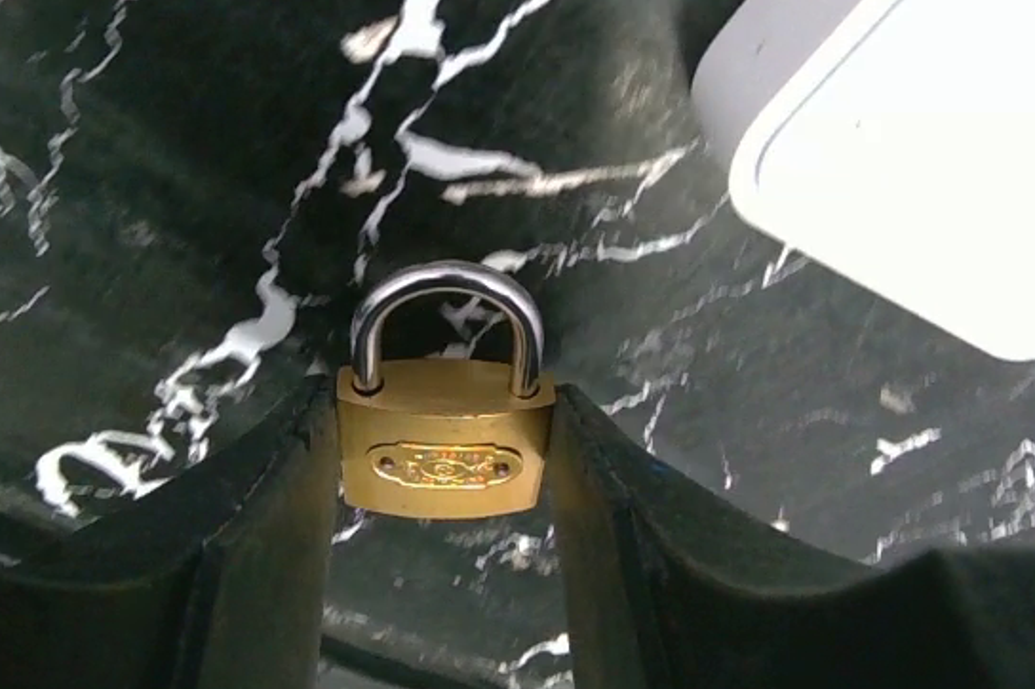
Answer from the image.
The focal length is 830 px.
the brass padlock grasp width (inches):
1.5
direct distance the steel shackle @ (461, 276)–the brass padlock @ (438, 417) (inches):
0.9
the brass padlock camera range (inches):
5.4
